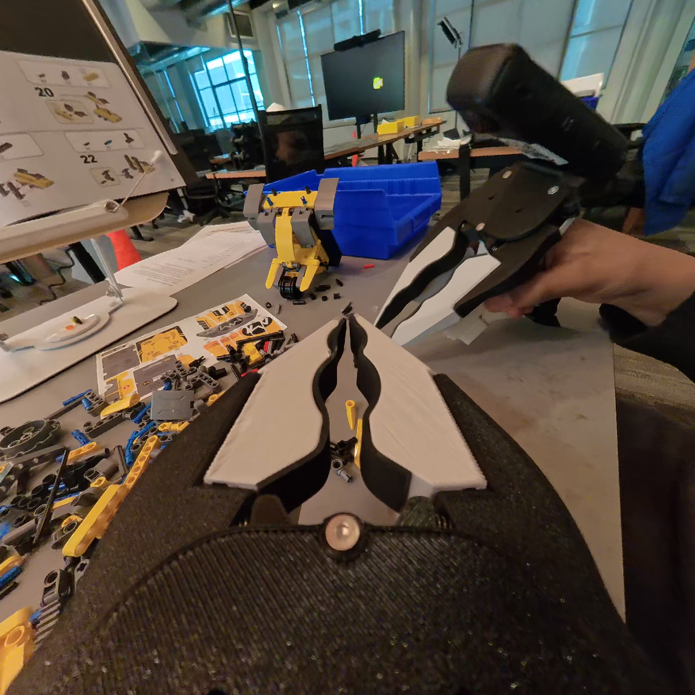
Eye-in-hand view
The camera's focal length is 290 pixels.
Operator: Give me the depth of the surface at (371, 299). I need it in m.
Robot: That's 0.369 meters.
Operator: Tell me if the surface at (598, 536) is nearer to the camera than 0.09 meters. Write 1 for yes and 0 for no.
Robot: 0
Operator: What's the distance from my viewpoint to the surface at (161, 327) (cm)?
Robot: Roughly 38.0 centimeters from the viewpoint.
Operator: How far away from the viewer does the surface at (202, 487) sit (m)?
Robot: Depth: 0.063 meters.
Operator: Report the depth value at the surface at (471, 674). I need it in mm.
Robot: Roughly 38 millimeters.
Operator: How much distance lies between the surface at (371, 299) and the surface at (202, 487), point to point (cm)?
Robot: 32.5 centimeters
